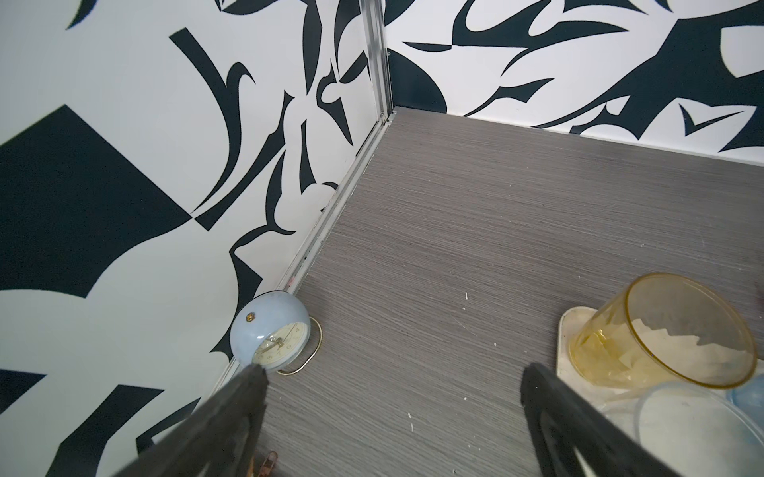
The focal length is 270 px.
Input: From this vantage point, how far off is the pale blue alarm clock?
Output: Seen from the camera, the pale blue alarm clock lies at a depth of 0.295 m.
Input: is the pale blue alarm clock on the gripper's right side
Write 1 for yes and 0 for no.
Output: 0
